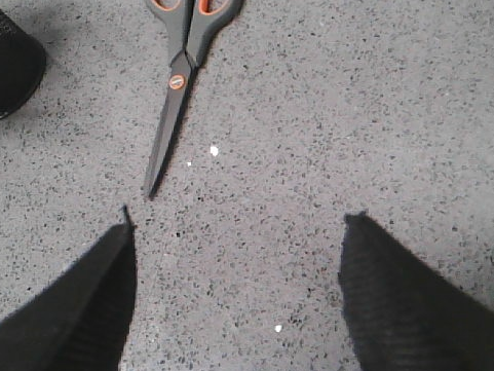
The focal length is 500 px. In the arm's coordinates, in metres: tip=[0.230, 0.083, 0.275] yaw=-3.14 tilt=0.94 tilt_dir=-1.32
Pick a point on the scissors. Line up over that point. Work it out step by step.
Scissors: pixel (191, 22)
Where the gripper would land: (351, 340)
Error right in the image ≈ -0.080 m
Error up in the image ≈ 0.210 m
Image right, in the arm's axes = (cos(yaw), sin(yaw)) = (cos(-3.14), sin(-3.14)) = (-1.000, -0.002)
Image up, in the arm's axes = (-sin(yaw), cos(yaw)) = (0.002, -1.000)
Move = error right * image right + error up * image up = -0.080 * (-1.000, -0.002) + 0.210 * (0.002, -1.000) = (0.080, -0.210) m
New position = tip + move = (0.230, 0.083) + (0.080, -0.210) = (0.310, -0.127) m
Distance to move = sqrt(0.080^2 + (-0.210)^2) = 0.225 m
Lined up already (within 0.02 m)? 0.225 >= 0.02, so no
